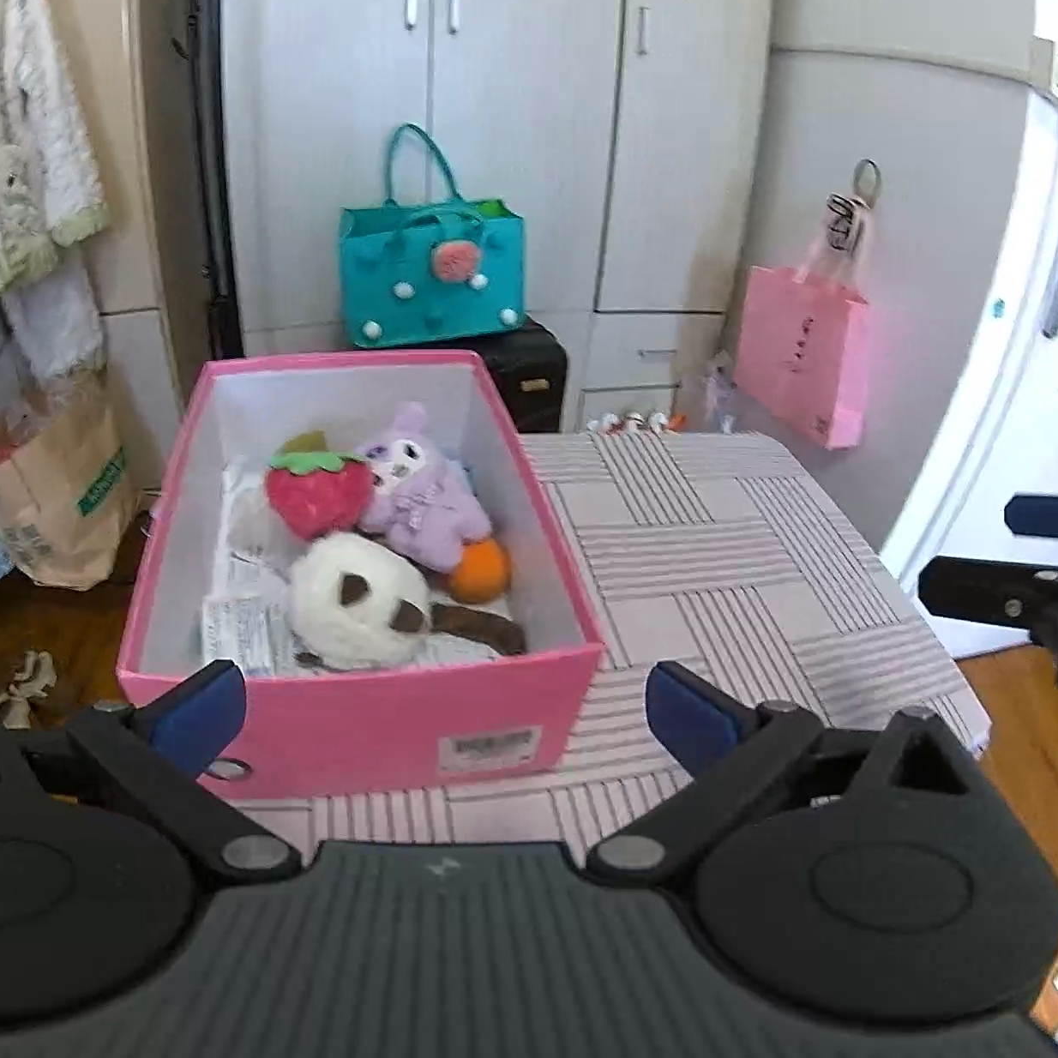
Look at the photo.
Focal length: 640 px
- What's the as-the-crow-flies distance from the pink cardboard box at pixel (357, 730) to the red plush strawberry at pixel (318, 490) (millimeters)? Number only.
= 142
- Before the grasp: does the red plush strawberry fit within a 30 millimeters grip aperture?
= no
- How much distance separates the camera from the teal felt handbag (millimeters)? Number only.
= 923
- Who is nearer to the camera, the lilac plush bunny-like doll or the pink cardboard box?
= pink cardboard box
